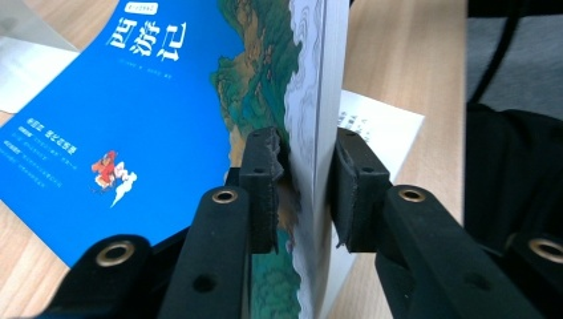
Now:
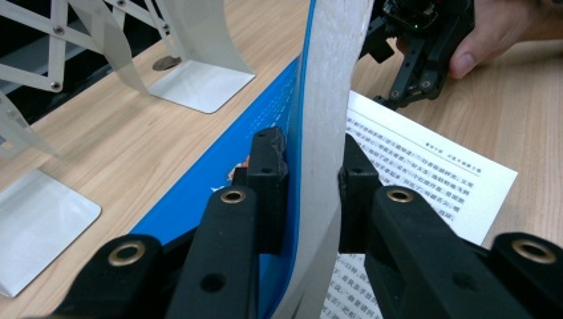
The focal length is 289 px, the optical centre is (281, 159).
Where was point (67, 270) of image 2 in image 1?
out of view
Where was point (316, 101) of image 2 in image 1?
moved
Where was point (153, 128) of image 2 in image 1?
out of view
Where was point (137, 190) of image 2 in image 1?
out of view
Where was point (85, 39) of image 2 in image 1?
out of view
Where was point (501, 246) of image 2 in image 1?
on the gripper
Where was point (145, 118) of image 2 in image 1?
out of view
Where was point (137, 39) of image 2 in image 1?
out of view
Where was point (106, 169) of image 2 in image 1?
out of view
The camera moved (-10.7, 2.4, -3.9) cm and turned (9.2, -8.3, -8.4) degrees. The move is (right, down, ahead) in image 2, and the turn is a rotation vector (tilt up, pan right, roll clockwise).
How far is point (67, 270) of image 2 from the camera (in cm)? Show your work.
In image 1: out of view, so can't triangulate
Depth ≈ 22.0 cm
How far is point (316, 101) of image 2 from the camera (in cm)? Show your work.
In image 1: it moved, so can't triangulate
Depth ≈ 8.1 cm
